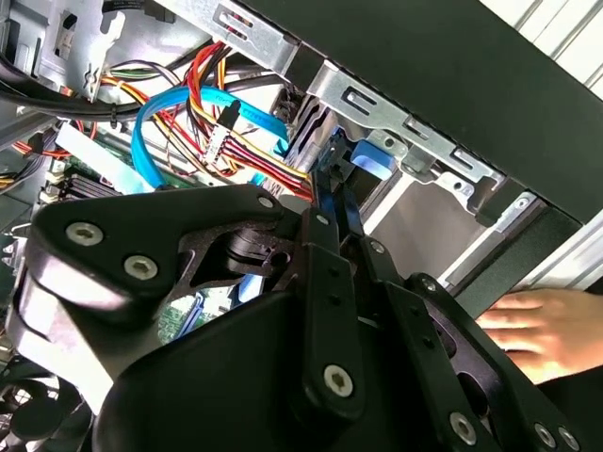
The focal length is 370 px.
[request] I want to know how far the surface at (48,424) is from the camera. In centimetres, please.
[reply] 31.7
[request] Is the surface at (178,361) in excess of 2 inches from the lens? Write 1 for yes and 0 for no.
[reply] 1
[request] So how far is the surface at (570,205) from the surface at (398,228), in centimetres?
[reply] 13.2
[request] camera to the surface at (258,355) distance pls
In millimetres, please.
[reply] 71
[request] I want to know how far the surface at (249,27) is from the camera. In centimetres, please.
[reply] 11.4
